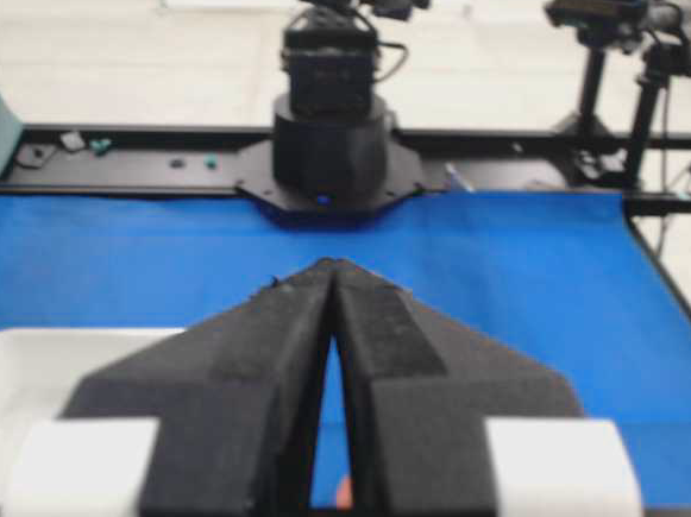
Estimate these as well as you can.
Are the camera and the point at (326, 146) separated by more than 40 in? no
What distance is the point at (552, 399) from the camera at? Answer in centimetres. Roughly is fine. 7 cm
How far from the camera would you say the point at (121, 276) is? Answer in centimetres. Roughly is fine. 66 cm
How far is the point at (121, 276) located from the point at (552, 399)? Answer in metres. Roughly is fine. 0.63 m
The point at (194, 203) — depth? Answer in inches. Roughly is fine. 30 in
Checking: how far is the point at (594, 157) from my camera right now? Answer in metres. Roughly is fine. 0.90 m
